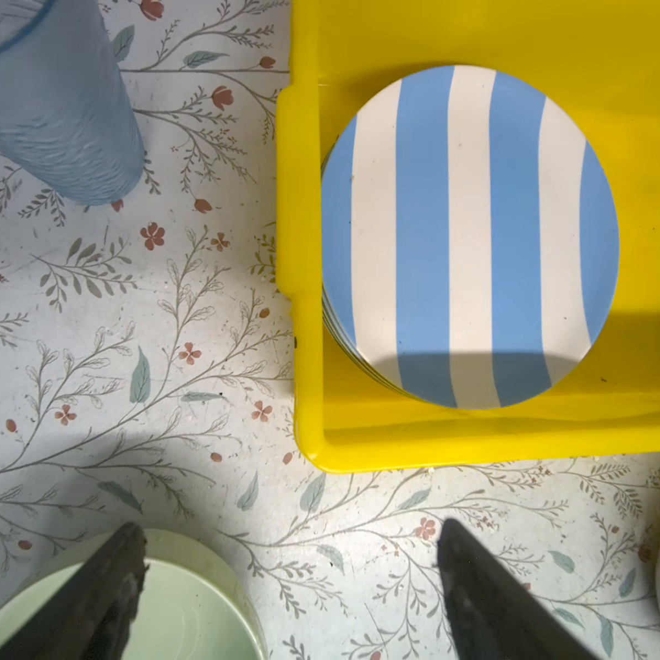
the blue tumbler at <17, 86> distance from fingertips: 163 millimeters
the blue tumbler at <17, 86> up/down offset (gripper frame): up: 101 millimeters
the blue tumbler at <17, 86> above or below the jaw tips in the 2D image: above
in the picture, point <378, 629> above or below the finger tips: below
